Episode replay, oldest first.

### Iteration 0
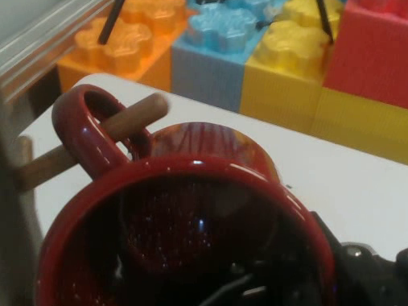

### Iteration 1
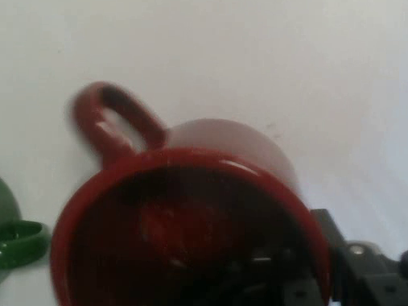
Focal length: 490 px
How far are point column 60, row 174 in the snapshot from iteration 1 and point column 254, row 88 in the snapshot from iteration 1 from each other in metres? 0.115 m.
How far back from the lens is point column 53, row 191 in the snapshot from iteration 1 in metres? 0.270 m.
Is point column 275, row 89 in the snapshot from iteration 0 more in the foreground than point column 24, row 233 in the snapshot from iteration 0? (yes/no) No.
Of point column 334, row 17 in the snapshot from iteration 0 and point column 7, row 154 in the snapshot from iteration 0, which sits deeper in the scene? Point column 334, row 17 in the snapshot from iteration 0.
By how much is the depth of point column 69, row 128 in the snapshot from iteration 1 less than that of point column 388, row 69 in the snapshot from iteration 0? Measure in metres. 0.533 m.
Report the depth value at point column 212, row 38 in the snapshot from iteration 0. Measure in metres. 0.932 m.
